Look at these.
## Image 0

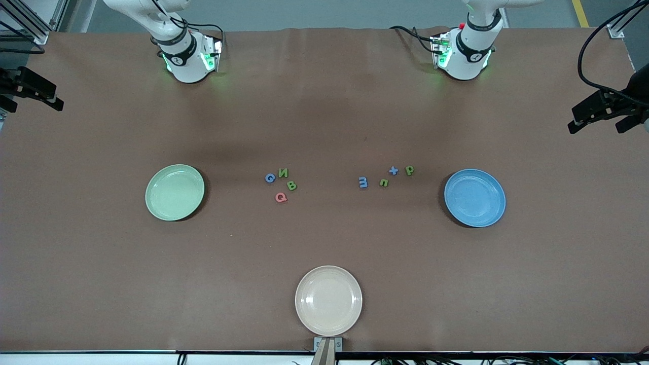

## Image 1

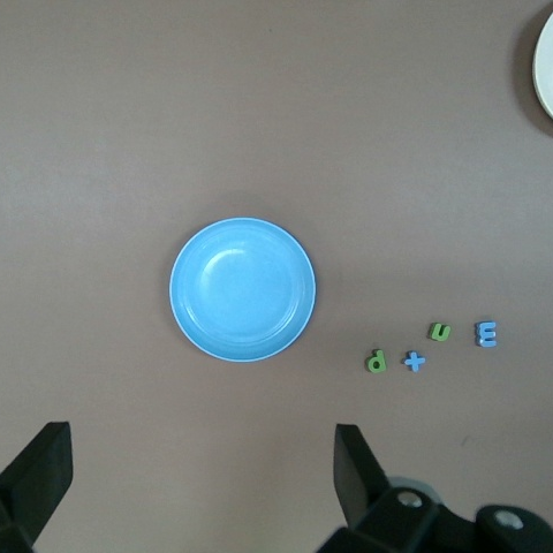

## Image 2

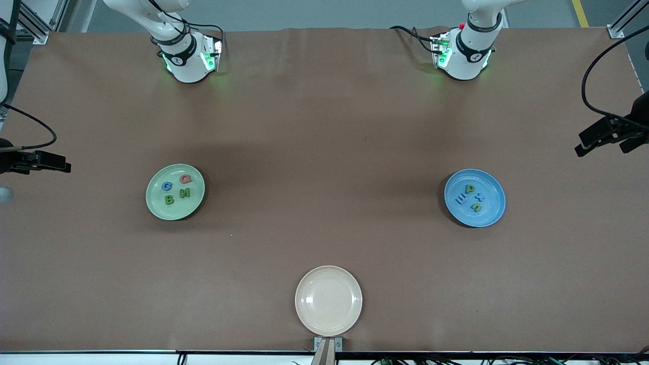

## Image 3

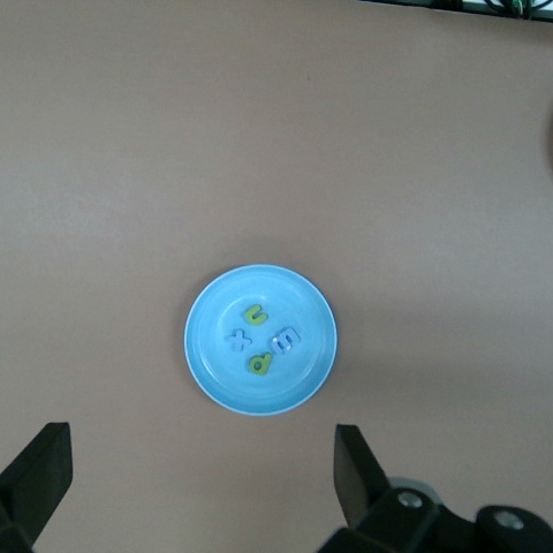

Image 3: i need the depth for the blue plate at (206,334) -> approx. 0.601 m
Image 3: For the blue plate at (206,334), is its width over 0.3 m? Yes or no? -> no
